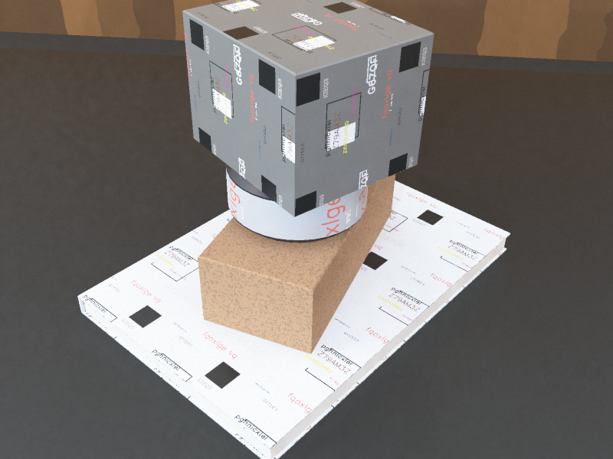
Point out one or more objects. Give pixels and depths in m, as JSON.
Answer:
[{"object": "box", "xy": [306, 94], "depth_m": 0.326}]

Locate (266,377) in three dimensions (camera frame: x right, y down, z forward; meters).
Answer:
(-0.022, 0.082, 0.388)

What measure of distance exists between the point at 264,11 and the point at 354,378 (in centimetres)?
21.0

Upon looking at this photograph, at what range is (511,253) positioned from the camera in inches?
19.86

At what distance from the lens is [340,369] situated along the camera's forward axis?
0.394 m

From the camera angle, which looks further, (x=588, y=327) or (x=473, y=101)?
(x=473, y=101)

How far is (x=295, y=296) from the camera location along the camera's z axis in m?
0.380

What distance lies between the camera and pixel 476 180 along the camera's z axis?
0.583 meters

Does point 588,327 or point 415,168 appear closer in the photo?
point 588,327

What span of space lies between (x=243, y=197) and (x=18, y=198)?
0.244 metres

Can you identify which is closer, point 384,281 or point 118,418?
point 118,418

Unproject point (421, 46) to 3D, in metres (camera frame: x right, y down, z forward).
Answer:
(0.059, -0.094, 0.360)

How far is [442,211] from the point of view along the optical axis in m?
0.519

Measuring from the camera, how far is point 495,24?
2.481 meters

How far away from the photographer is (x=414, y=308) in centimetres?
43.4

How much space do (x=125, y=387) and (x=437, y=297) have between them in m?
0.196

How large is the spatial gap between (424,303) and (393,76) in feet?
0.495

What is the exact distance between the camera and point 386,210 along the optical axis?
0.497m
